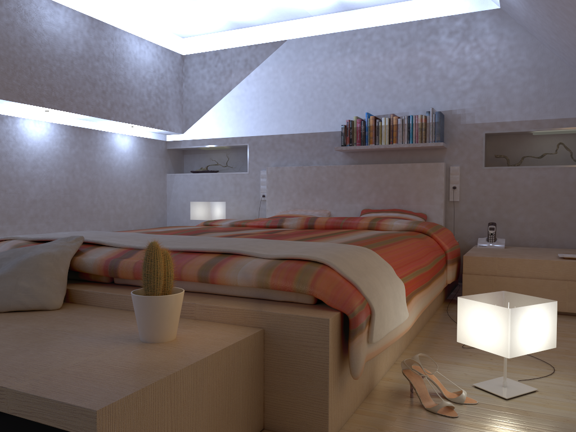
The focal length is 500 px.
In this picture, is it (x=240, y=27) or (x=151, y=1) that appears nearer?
(x=151, y=1)

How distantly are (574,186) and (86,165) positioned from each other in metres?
4.01

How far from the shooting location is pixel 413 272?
2218 millimetres

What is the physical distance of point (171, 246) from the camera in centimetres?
193

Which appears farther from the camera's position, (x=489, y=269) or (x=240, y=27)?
(x=240, y=27)

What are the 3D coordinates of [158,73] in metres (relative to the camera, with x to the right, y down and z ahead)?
(-1.28, -1.41, 4.95)

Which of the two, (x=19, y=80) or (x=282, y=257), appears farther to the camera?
(x=19, y=80)

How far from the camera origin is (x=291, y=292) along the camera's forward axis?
1596 millimetres

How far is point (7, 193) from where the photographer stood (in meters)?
3.76

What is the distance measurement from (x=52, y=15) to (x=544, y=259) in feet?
12.8

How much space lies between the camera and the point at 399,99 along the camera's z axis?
14.1 feet

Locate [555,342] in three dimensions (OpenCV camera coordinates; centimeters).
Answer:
(96, 45, 178)

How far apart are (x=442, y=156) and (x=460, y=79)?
64cm

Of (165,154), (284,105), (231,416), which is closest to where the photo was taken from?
(231,416)

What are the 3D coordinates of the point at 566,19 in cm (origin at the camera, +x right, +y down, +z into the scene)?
(167, -117, 299)

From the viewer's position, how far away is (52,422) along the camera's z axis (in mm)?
964

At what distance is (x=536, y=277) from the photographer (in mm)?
3047

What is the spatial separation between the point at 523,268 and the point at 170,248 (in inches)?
88.4

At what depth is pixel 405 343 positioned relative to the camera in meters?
2.30

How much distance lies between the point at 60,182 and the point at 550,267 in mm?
3741

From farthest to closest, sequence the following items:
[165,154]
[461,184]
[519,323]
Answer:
[165,154], [461,184], [519,323]

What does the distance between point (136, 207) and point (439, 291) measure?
3.29 metres

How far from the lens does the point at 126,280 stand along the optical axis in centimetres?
189
